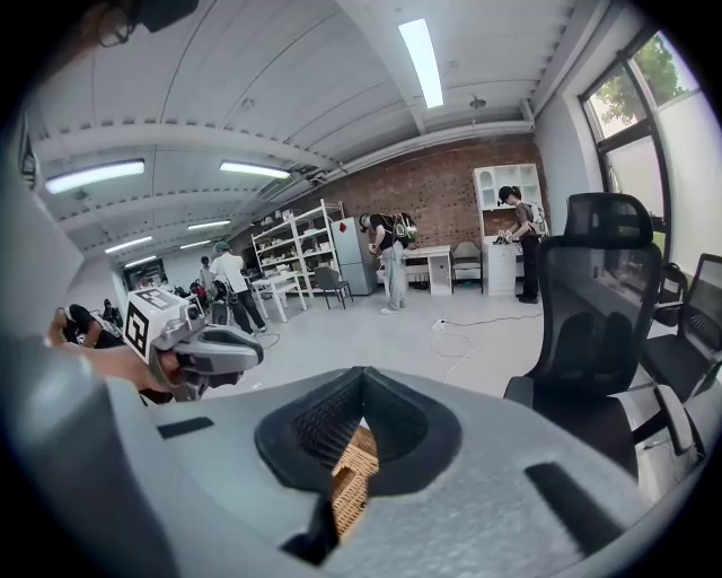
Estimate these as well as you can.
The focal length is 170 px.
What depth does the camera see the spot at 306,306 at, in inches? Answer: 133 in
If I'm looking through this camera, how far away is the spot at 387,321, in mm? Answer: 2211 mm
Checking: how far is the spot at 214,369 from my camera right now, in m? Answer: 0.14 m
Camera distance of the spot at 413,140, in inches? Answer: 84 in
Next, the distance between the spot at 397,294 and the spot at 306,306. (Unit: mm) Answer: 1981 mm
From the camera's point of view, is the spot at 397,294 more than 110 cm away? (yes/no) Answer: Yes
